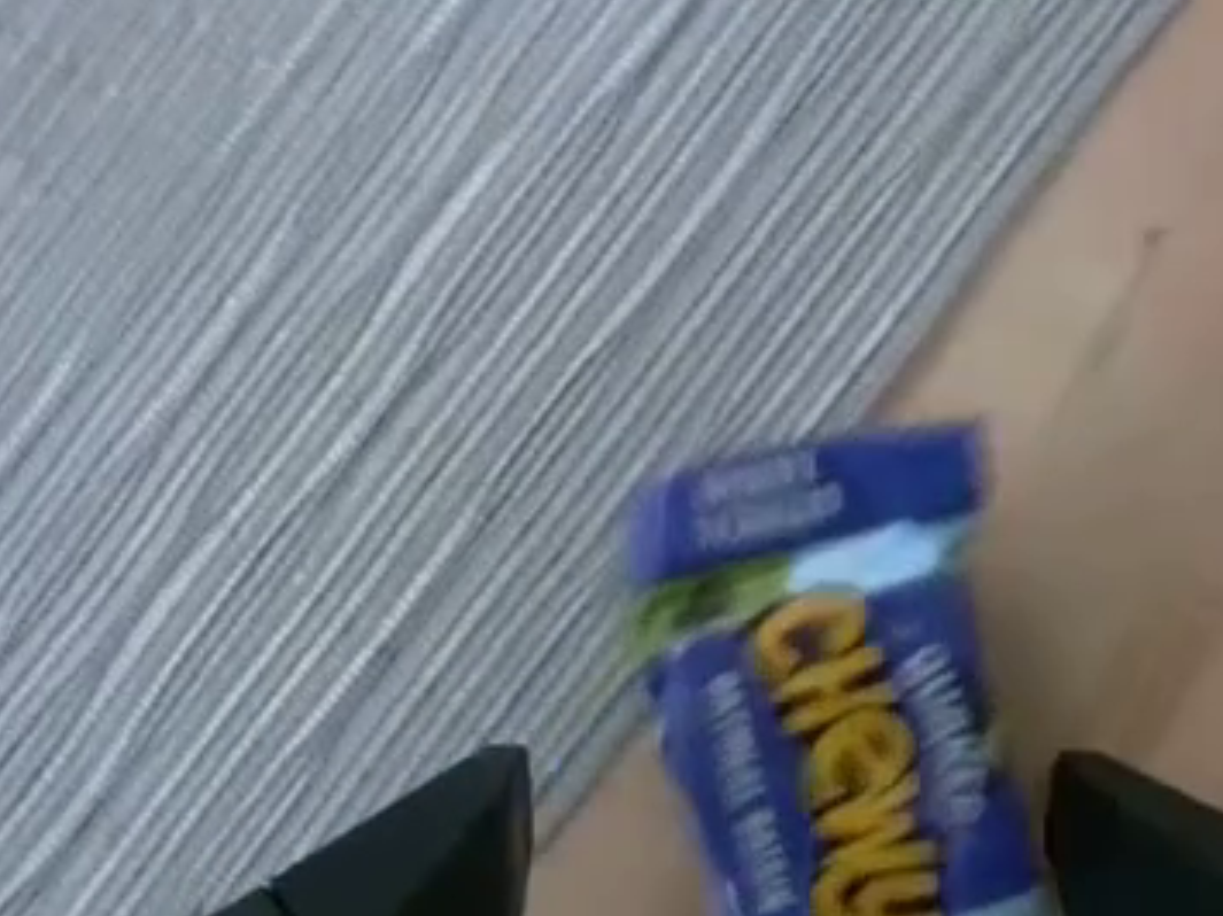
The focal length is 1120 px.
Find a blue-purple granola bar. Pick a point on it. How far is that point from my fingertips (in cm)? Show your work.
Where the fingertips would meet: pixel (811, 811), depth: about 11.0 cm
Blue-purple granola bar: pixel (825, 797), depth: about 9.6 cm
Ahead = object depth - fingertip depth = 9.6 - 11.0 = -1.4 cm
Right of the fingertips: about 0.0 cm
Down from the fingertips: about -0.4 cm
Total distance = sqrt(ahead^2 + right^2 + down^2) = sqrt((-1.4)^2 + 0.0^2 + (-0.4)^2) = 1.5 cm
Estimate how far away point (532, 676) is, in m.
0.121
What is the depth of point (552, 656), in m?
0.121
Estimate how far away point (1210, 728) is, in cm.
11.5
